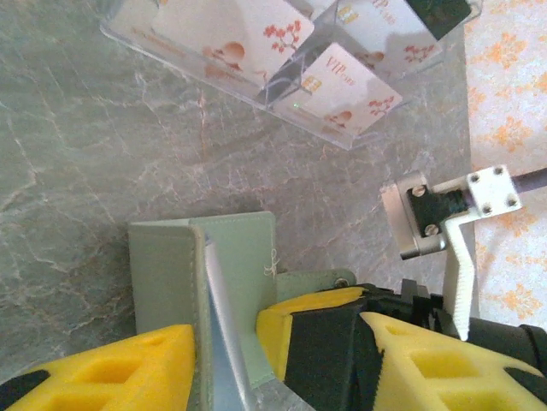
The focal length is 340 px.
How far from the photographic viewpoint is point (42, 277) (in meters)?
0.13

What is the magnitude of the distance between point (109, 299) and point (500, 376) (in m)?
0.14

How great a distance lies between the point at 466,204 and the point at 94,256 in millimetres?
162

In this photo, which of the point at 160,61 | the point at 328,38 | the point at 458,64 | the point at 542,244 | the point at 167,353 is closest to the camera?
the point at 167,353

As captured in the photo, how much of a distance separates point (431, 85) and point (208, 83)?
337 millimetres

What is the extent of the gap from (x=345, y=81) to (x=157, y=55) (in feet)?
0.37

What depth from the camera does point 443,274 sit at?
420 millimetres

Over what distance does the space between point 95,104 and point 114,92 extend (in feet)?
0.04

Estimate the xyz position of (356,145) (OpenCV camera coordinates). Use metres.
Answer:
(0.076, -0.053, 0.290)

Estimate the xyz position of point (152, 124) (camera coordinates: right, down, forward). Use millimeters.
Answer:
(-57, -40, 164)

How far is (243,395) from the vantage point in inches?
5.20

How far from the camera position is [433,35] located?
21.4cm

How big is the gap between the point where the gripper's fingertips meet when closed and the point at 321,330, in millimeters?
75

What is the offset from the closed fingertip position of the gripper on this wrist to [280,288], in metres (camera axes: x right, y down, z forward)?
(0.006, 0.018, 0.123)

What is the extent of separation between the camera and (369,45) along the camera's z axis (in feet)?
0.71

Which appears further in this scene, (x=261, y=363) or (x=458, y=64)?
(x=458, y=64)

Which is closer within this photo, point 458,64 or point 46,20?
point 46,20

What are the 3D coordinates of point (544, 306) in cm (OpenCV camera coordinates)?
(45.5, 16.6, 55.1)

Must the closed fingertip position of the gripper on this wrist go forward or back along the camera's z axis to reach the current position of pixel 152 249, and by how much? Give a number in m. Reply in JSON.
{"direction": "forward", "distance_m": 0.029}

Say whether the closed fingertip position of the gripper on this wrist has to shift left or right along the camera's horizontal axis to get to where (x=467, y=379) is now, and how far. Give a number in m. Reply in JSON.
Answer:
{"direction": "right", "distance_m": 0.033}

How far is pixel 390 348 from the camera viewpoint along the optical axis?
0.07m

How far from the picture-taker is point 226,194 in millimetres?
193

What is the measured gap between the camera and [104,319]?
0.15 m

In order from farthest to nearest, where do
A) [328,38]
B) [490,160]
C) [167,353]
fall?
[490,160], [328,38], [167,353]

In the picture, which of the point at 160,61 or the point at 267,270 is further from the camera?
the point at 267,270

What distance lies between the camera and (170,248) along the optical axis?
0.11 m

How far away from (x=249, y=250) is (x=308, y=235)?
0.203 ft
